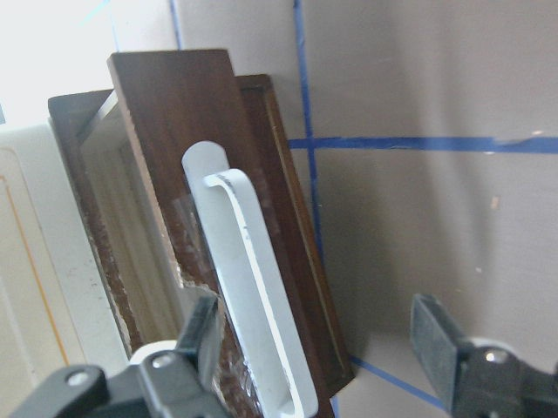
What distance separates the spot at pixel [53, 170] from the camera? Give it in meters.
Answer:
0.299 meters
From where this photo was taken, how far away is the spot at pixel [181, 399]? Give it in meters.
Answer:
0.085 meters
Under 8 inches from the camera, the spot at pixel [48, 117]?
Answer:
no
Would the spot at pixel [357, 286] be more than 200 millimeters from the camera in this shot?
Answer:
yes
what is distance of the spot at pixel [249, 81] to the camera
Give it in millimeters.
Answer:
401 millimeters
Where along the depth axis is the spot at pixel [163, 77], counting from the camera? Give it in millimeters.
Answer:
239 millimeters
